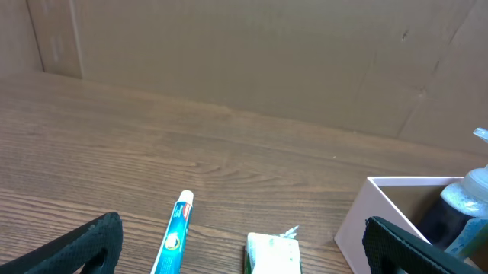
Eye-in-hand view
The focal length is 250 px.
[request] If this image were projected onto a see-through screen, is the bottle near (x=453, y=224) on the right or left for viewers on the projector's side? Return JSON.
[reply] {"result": "right"}
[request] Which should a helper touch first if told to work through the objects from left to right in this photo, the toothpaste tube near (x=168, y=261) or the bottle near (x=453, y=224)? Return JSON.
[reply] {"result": "the toothpaste tube"}
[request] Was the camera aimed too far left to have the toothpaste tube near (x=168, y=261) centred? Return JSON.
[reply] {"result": "no"}
